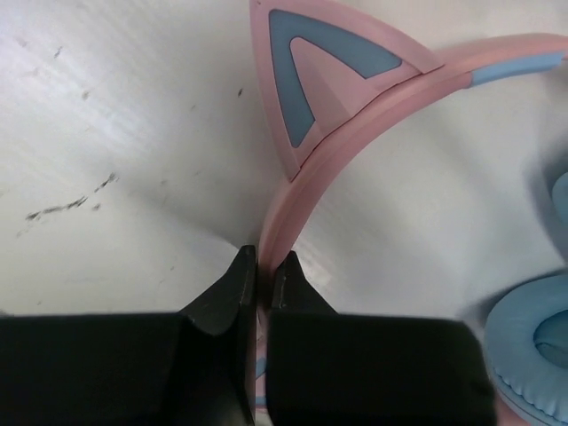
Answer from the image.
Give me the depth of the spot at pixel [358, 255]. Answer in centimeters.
Relative to the camera, the spot at pixel [358, 255] sits at a depth of 16.1 centimeters.
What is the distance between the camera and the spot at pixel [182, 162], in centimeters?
The spot at pixel [182, 162] sits 12.9 centimeters from the camera.
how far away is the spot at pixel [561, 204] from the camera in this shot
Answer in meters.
The range from the camera to the spot at pixel [561, 204] is 0.147 meters.
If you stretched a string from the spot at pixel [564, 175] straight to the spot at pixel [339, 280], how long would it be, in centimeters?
The real-world distance between the spot at pixel [564, 175] and the spot at pixel [339, 280] is approximately 10.6 centimeters.
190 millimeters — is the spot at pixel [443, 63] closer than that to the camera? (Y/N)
Y
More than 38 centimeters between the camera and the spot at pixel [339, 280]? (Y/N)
N
